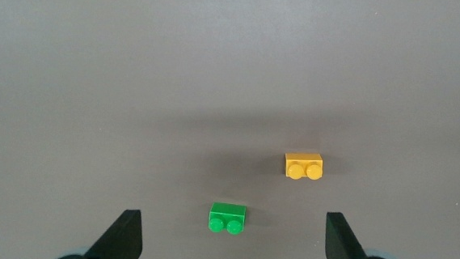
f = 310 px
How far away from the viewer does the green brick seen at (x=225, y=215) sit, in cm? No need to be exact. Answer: 56
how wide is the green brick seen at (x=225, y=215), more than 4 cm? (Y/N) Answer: Y
